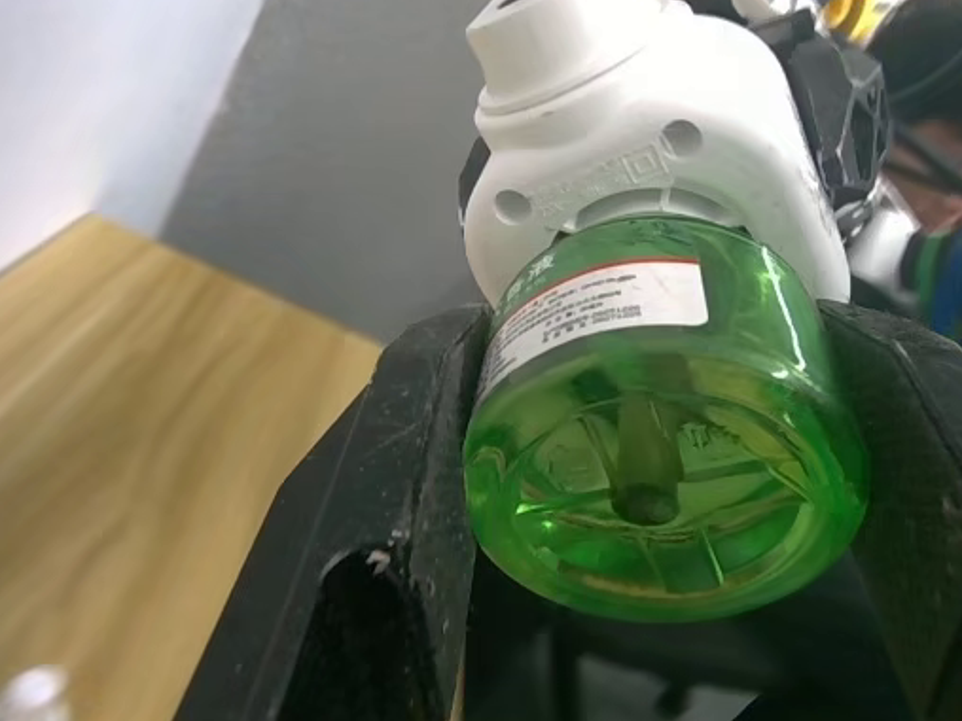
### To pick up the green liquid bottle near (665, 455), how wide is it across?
Probably around 0.04m.

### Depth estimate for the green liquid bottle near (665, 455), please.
0.08m, roughly.

